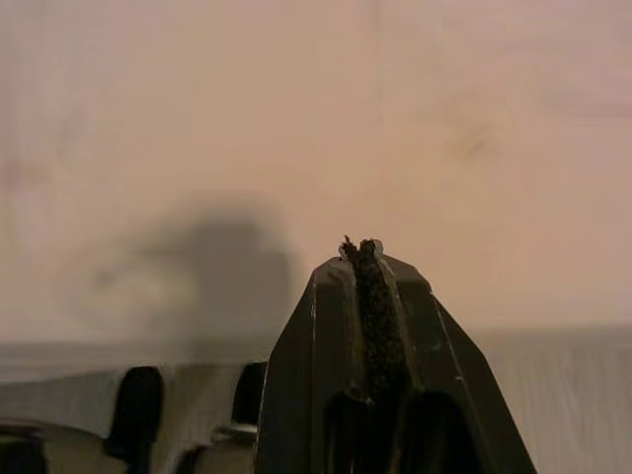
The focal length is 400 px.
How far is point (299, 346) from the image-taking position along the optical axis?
68 millimetres

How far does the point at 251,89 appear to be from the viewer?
0.207 m

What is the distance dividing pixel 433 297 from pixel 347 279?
1.7 cm

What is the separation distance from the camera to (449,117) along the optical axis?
206mm

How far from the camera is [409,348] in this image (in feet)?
0.214

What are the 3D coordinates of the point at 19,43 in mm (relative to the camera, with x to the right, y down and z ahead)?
(-158, -102, 211)

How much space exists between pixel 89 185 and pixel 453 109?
190mm

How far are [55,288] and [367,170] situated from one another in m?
0.164

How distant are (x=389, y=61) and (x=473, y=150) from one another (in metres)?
0.065

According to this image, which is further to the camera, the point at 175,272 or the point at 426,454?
the point at 175,272

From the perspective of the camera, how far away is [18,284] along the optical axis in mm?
193

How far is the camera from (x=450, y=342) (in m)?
0.067

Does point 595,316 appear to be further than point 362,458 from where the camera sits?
Yes

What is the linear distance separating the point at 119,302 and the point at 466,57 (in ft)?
0.714

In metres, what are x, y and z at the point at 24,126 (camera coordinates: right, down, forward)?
(-0.150, -0.056, 0.204)

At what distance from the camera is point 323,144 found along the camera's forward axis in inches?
7.97

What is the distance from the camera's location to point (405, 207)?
198 mm

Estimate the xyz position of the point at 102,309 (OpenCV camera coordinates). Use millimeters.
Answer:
(-103, 36, 191)

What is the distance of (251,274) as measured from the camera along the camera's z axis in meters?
0.194

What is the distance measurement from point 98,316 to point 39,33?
0.156m

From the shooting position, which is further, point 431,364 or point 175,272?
point 175,272
